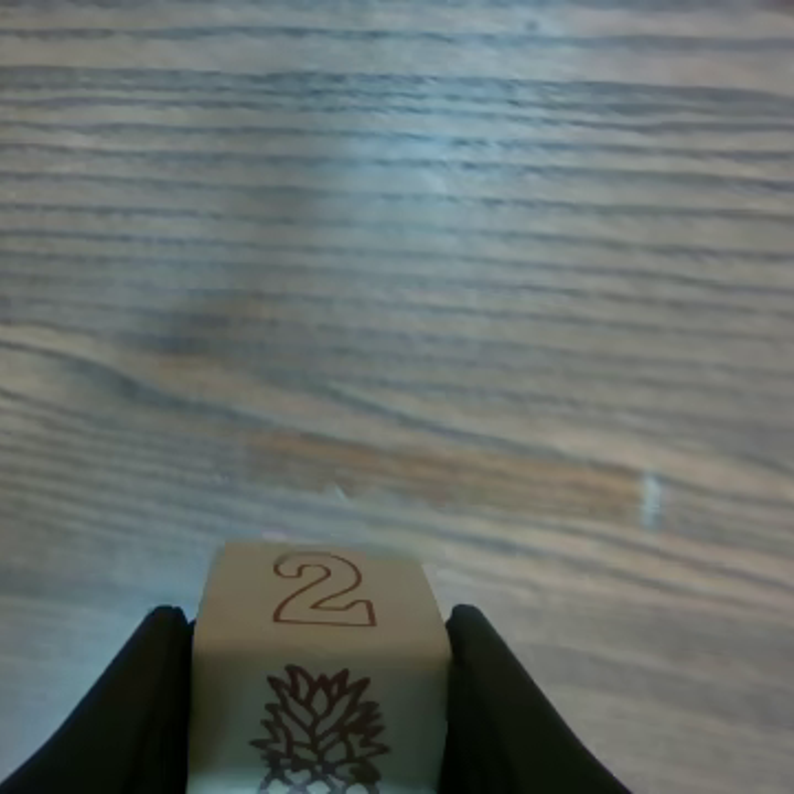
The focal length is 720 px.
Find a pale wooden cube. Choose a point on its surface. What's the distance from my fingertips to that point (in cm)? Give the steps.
Where the fingertips would meet: at (290, 652), depth ≈ 9.5 cm
Pale wooden cube: at (323, 653), depth ≈ 7.9 cm
Forward = object depth - fingertip depth = 7.9 - 9.5 = -1.6 cm
Right of the fingertips ≈ 0.4 cm
Down from the fingertips ≈ -0.6 cm
Straight-line distance = √(forward² + right² + down²) = √((-1.6)² + 0.4² + (-0.6)²) = 1.8 cm
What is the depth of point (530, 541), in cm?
21.6
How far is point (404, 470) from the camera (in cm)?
21.1
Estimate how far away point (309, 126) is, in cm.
18.9
